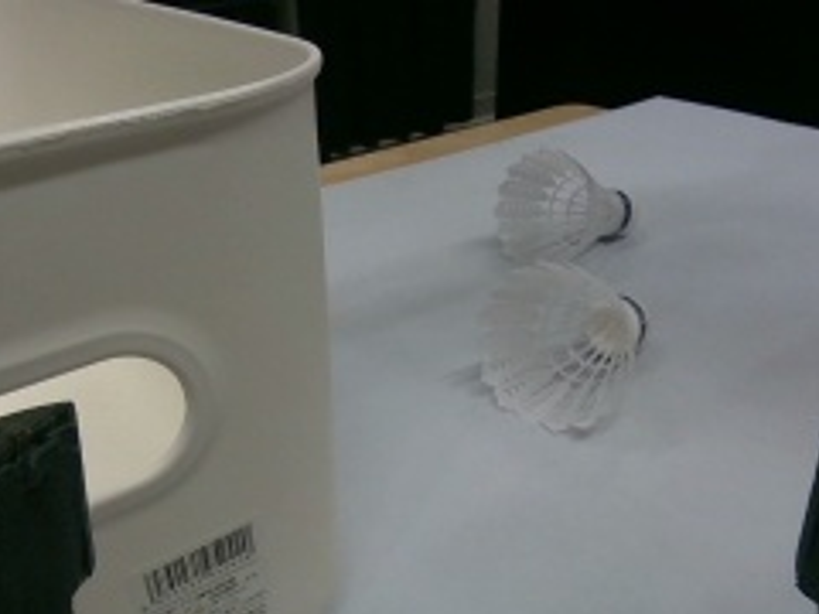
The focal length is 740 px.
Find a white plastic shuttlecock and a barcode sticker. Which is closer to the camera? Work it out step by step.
White plastic shuttlecock: at (557, 213), depth ≈ 40.1 cm
Barcode sticker: at (203, 605), depth ≈ 16.1 cm
Compare the depths: 16.1 < 40.1
Answer: barcode sticker
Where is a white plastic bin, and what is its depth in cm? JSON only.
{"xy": [69, 254], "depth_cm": 10.9}
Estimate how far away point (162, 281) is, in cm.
11.9
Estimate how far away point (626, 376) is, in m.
0.312
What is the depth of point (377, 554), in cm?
23.3
